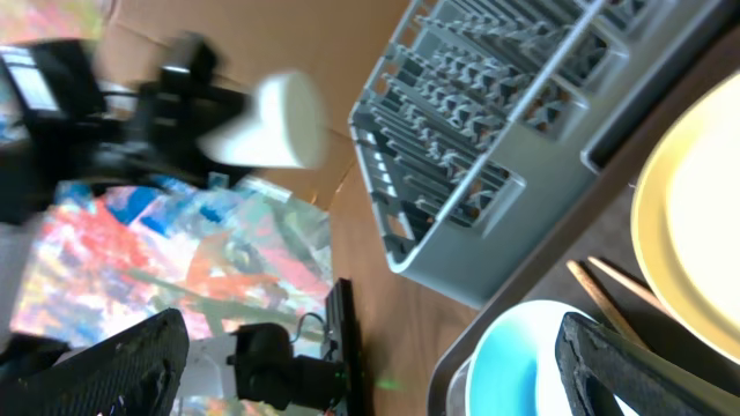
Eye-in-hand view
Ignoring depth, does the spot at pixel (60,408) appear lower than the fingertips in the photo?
Yes.
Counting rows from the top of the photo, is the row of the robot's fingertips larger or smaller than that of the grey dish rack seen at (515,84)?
The row number is larger for the robot's fingertips.
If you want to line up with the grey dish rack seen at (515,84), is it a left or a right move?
Going by the photo, right.
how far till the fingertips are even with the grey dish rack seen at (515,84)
Roughly 380 millimeters ahead of the tips.
